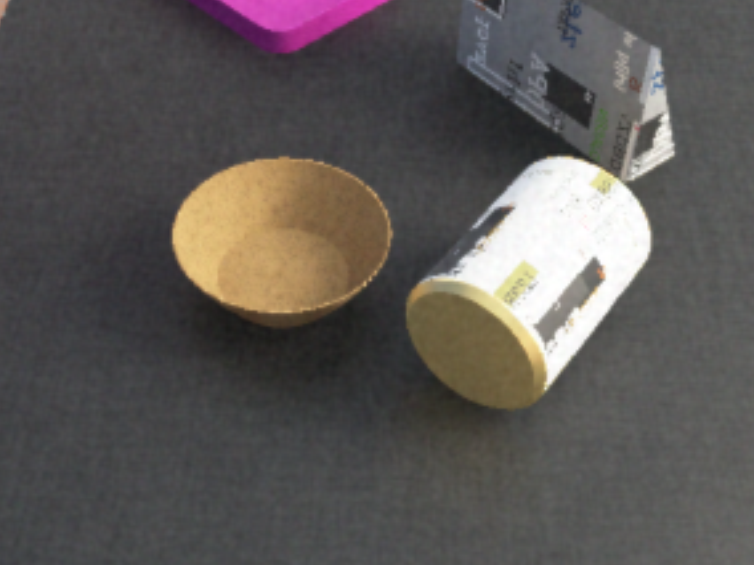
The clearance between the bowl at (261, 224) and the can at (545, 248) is 2.4 centimetres.
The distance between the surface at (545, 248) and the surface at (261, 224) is 16.8 centimetres.
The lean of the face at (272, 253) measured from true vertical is 90°.
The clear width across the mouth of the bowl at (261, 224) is 10.6 centimetres.
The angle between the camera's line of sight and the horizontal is 47°.
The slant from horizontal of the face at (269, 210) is 56°.
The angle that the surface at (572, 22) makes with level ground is 90°.
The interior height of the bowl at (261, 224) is 3.2 centimetres.
